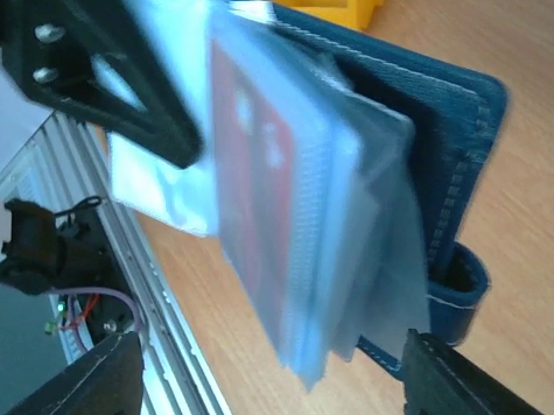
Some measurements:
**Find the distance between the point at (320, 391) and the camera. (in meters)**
0.405 meters.

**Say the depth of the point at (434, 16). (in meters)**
0.455 meters.

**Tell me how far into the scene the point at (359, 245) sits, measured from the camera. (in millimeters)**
91 millimeters.

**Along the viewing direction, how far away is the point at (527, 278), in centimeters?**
35.3 centimeters.

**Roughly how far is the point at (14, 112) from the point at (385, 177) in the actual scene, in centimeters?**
78.1 centimeters.

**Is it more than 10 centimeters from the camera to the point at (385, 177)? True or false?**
False.

